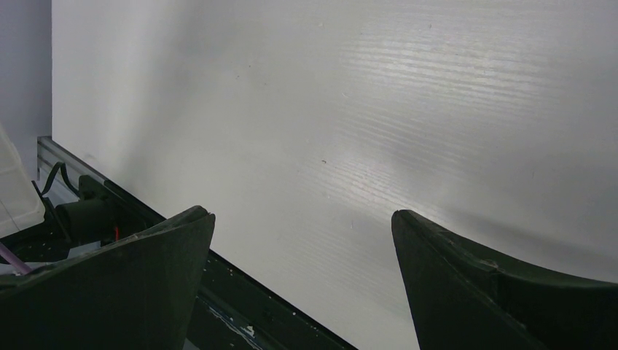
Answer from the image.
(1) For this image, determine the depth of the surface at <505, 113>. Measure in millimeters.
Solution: 192 millimeters
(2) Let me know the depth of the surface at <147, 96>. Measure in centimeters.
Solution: 39.8 centimeters
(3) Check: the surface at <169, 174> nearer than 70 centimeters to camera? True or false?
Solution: True
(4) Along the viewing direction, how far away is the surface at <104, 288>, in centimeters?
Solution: 7.1 centimeters
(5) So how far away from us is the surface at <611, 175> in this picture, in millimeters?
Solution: 169 millimeters
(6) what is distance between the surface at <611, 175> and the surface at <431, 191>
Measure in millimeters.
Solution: 94 millimeters
